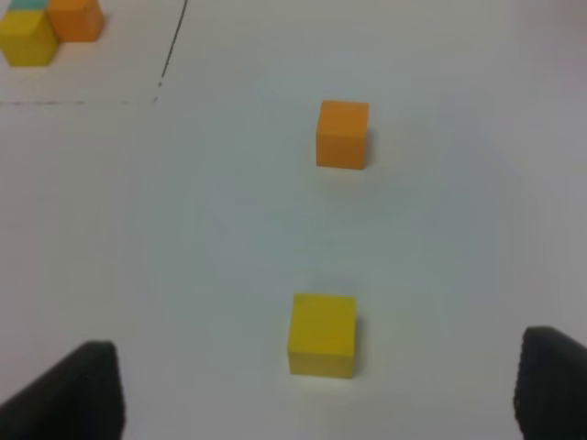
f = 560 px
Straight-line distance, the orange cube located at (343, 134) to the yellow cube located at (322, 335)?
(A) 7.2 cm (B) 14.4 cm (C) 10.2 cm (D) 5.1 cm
(B)
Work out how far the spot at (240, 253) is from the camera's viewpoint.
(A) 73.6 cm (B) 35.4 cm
(B)
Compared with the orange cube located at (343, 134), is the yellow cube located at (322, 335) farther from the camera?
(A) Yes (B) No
(B)
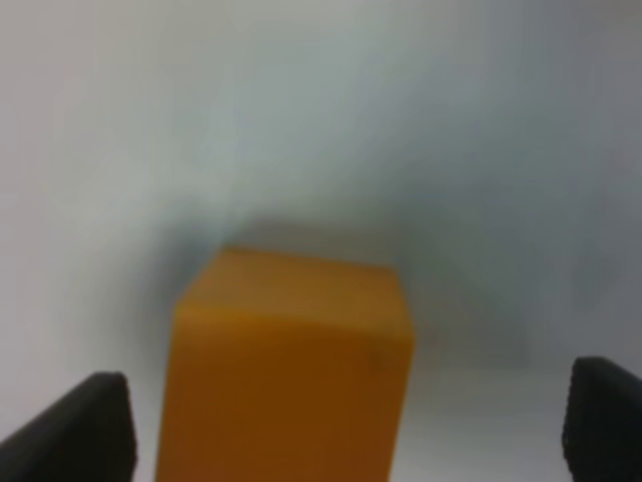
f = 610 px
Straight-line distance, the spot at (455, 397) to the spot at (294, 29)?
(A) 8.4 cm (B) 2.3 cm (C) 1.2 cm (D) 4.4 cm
(A)
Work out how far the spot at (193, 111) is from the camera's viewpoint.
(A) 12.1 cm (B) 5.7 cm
(A)
